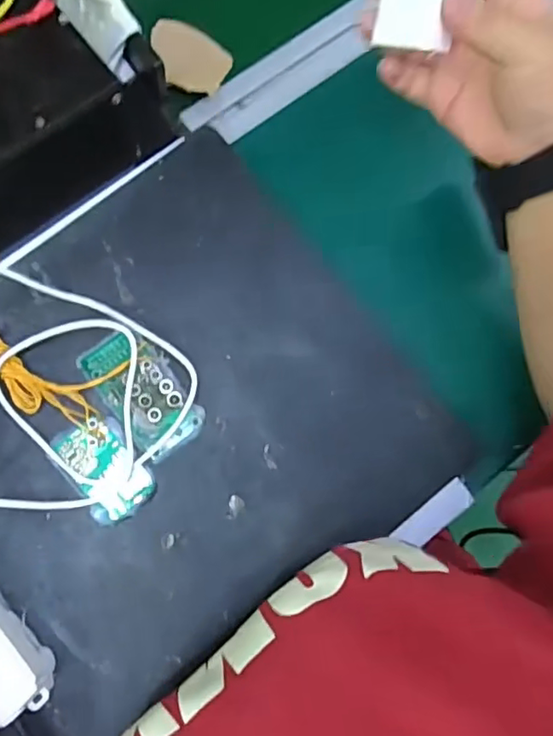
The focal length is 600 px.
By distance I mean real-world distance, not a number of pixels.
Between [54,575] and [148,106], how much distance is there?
32.3cm

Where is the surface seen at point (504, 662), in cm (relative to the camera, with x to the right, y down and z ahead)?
(7.5, 9.9, 20.3)

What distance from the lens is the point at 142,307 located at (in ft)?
1.285

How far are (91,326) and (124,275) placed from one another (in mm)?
44

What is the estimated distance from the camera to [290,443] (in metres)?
0.389

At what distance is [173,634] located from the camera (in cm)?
35.4

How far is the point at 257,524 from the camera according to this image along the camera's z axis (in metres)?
0.374

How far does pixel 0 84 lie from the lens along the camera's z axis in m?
0.313

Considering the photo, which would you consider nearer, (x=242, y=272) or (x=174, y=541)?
(x=174, y=541)

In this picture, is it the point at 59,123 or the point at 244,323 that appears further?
the point at 244,323

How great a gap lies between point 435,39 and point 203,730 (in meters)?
0.355

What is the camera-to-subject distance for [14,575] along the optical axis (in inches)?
13.51

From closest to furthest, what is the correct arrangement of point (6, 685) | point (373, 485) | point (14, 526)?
point (6, 685) → point (14, 526) → point (373, 485)

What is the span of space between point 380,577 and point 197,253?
0.783 feet

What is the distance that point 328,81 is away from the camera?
1.425ft

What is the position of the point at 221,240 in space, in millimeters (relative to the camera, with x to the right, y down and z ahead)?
(-38, -86, 406)

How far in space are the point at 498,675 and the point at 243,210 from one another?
310 millimetres

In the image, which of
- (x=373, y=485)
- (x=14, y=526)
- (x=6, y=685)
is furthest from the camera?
(x=373, y=485)

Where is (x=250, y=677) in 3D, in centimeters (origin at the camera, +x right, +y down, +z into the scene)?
(-1.2, 13.7, 25.7)

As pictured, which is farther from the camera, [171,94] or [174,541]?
[171,94]

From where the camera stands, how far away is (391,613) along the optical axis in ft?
0.814

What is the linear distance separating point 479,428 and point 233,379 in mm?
171

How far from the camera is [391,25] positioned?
0.338 meters
